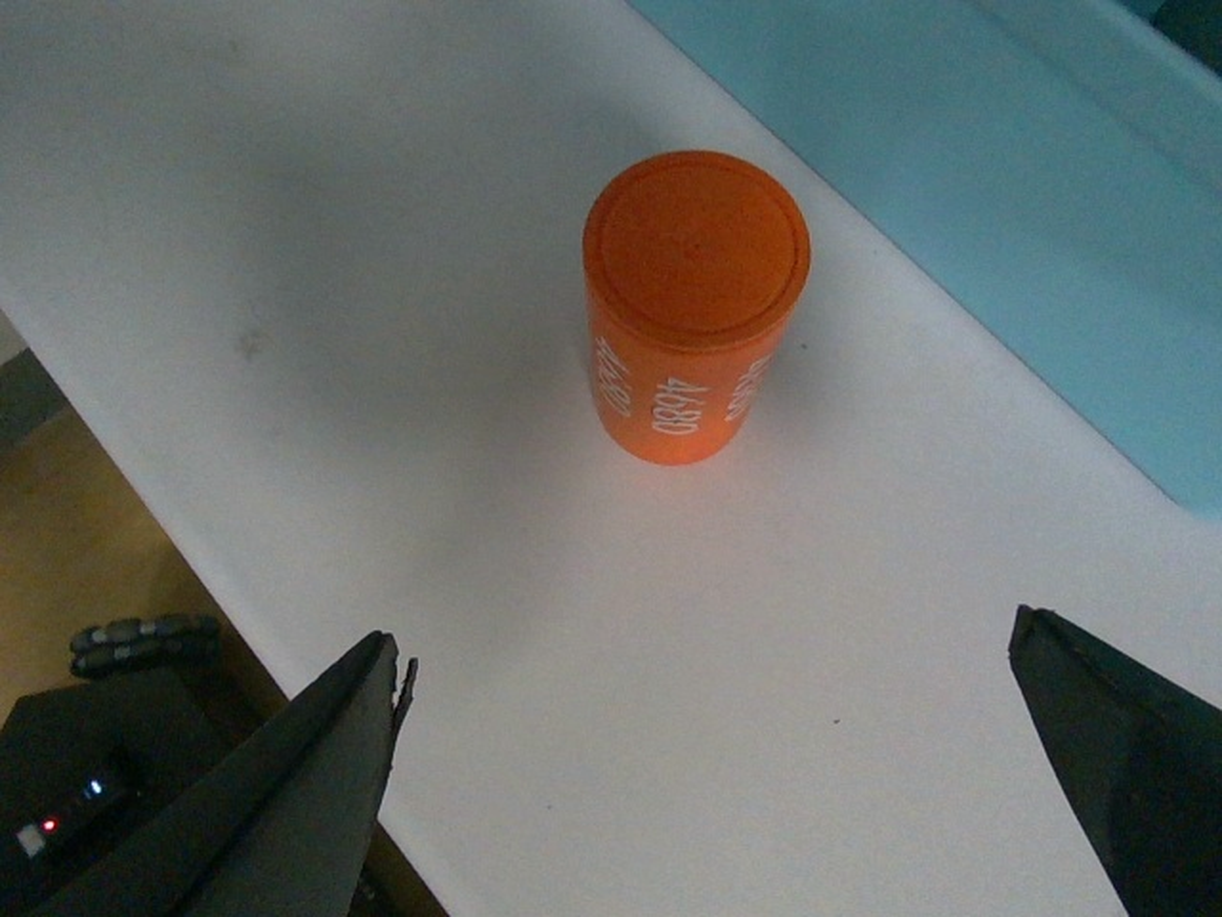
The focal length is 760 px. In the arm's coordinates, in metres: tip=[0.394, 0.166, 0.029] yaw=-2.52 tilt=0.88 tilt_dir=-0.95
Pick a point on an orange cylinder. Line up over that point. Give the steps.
Orange cylinder: at (697, 243)
Going straight down, the gripper lands at: (635, 696)
Offset right in the picture ≈ 0.009 m
Offset up in the picture ≈ 0.087 m
Picture right, in the arm's axes = (cos(yaw), sin(yaw)) = (cos(-2.52), sin(-2.52)) = (-0.813, -0.582)
Picture up, in the arm's axes = (-sin(yaw), cos(yaw)) = (0.582, -0.813)
Move = offset right * picture right + offset up * picture up = 0.009 * (-0.813, -0.582) + 0.087 * (0.582, -0.813) = (0.043, -0.076) m
New position = tip + move = (0.394, 0.166) + (0.043, -0.076) = (0.437, 0.090) m
Distance to move = sqrt(0.043^2 + (-0.076)^2) = 0.087 m
Lined up before moving (within 0.02 m)? 0.087 >= 0.02, so no
